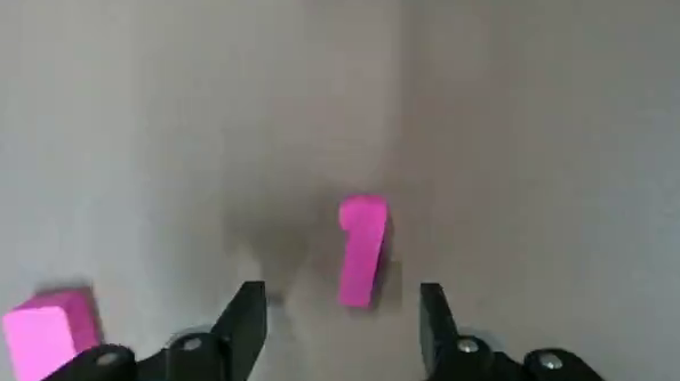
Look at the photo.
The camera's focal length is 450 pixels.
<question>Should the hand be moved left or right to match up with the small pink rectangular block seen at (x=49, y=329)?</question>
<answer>Left.</answer>
